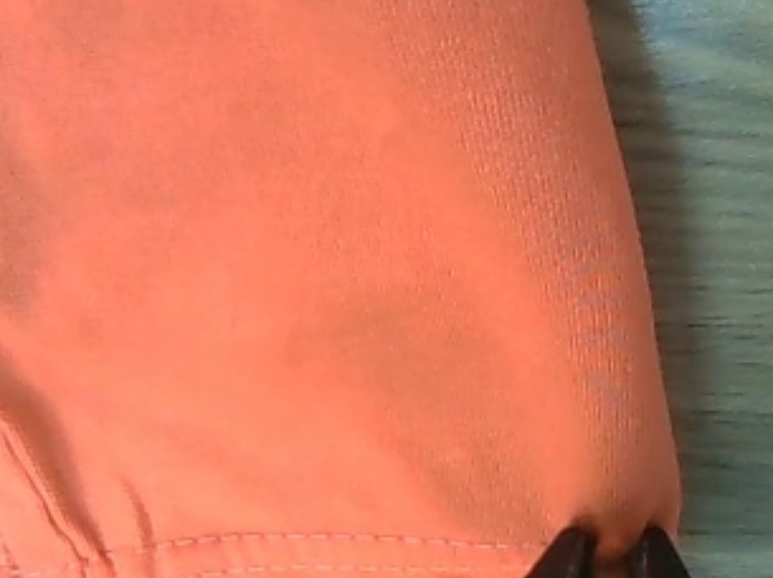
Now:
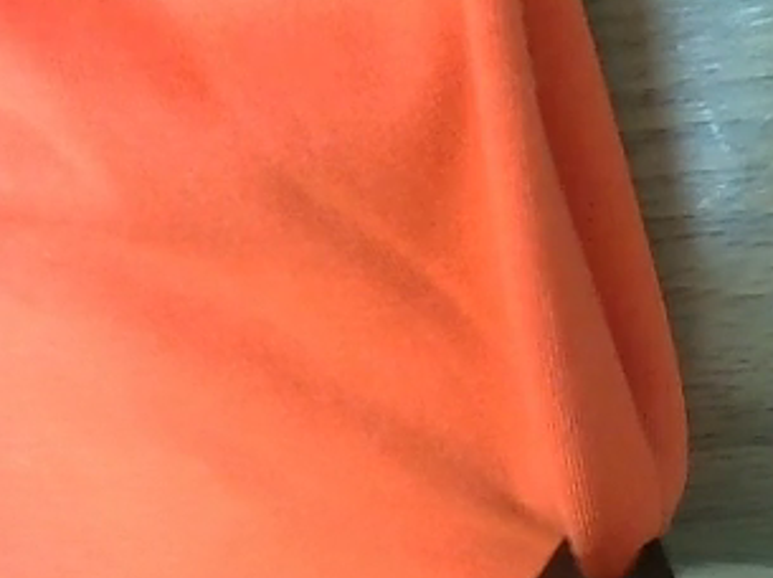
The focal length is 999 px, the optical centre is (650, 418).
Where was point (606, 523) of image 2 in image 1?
moved
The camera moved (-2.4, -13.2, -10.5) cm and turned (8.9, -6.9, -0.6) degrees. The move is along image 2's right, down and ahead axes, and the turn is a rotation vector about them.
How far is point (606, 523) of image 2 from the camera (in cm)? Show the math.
In image 1: it moved, so can't triangulate
Depth ≈ 13.2 cm
